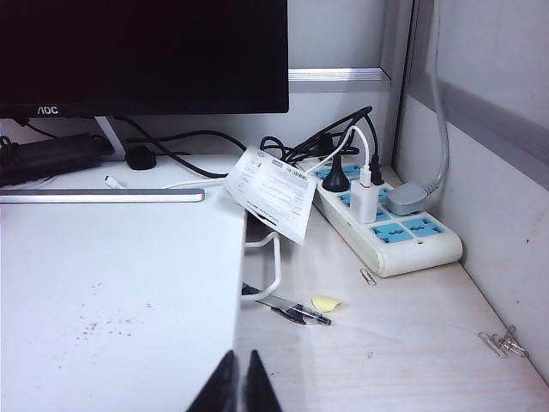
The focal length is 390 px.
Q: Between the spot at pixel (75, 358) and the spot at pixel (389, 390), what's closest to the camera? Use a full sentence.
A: In the depth comparison of the spot at pixel (75, 358) and the spot at pixel (389, 390), the closer one is the spot at pixel (75, 358).
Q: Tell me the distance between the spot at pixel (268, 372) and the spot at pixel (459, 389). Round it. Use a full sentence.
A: The spot at pixel (268, 372) and the spot at pixel (459, 389) are 15 cm apart.
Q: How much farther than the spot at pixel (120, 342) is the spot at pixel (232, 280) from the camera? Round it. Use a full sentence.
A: The depth of the spot at pixel (232, 280) exceeds that of the spot at pixel (120, 342) by 6 cm.
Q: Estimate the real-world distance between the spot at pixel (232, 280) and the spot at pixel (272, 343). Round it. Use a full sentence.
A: The spot at pixel (232, 280) and the spot at pixel (272, 343) are 7 cm apart.
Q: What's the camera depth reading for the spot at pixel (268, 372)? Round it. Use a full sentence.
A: The distance between the lens and the spot at pixel (268, 372) is 31 cm.
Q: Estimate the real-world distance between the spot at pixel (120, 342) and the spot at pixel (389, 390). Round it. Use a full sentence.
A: A straight line from the spot at pixel (120, 342) to the spot at pixel (389, 390) would be 20 cm long.
